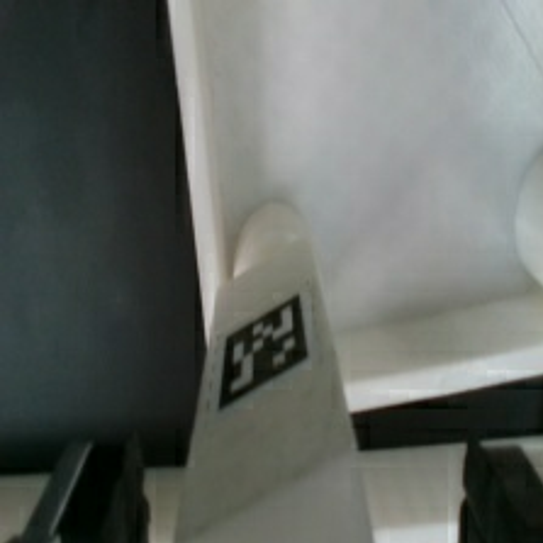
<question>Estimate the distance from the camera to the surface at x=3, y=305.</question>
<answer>It's 161 mm away.</answer>
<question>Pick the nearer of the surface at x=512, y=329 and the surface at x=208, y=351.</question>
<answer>The surface at x=208, y=351, I think.</answer>
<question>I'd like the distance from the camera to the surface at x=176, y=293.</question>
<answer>It's about 163 mm away.</answer>
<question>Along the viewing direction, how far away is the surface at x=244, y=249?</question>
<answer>Depth: 146 mm.</answer>
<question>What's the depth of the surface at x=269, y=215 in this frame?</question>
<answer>Close to 152 mm.</answer>
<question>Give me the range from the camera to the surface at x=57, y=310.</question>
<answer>162 mm, roughly.</answer>
